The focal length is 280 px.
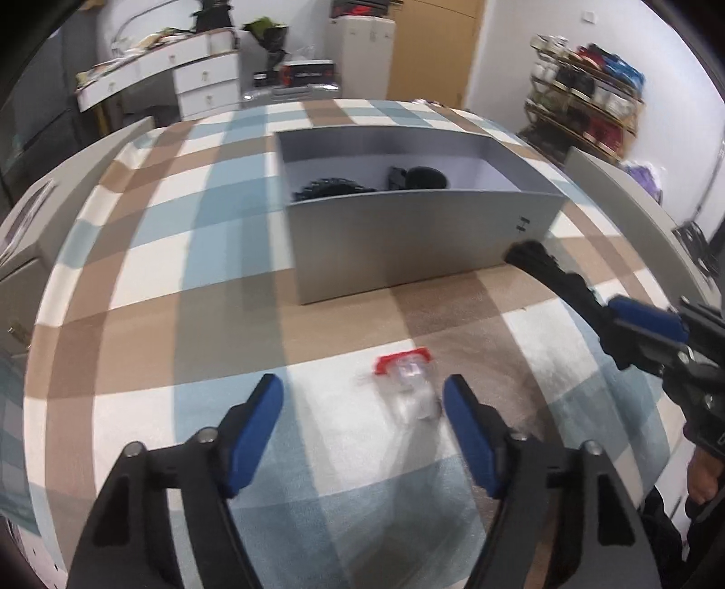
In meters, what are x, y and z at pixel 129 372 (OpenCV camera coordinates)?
(-0.132, 0.036, 0.114)

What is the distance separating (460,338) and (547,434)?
76mm

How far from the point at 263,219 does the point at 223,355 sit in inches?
4.38

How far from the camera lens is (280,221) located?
0.631 ft

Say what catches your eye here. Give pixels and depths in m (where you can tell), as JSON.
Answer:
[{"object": "shelf rack", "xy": [585, 104]}, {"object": "open grey box", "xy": [408, 245], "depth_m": 0.138}]

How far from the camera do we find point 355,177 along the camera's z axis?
196mm

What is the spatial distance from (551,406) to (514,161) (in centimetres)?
18.3

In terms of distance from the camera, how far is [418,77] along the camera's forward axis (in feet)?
5.105

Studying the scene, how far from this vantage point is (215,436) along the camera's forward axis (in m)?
0.068

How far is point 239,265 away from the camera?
165 mm

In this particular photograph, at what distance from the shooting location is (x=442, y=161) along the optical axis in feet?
0.676

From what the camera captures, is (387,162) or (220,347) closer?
(220,347)

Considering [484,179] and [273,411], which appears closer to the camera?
[273,411]

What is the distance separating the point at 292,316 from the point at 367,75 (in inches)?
63.10

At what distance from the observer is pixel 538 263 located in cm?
10.4

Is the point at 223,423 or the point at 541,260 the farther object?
the point at 541,260

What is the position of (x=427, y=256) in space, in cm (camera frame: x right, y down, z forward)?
(3.6, -2.9, 15.0)

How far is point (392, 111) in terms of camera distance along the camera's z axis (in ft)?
1.311
